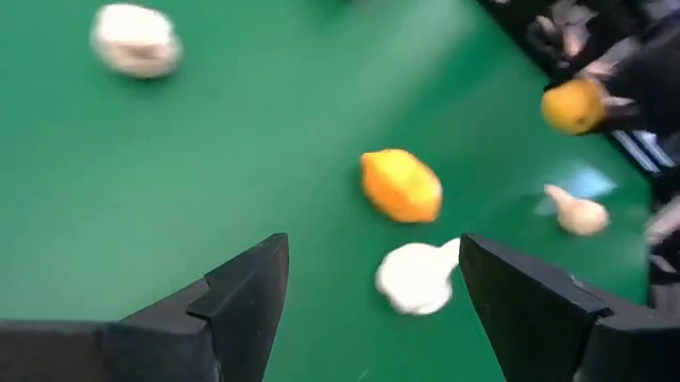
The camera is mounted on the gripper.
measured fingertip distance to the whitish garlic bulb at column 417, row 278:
16.6 cm
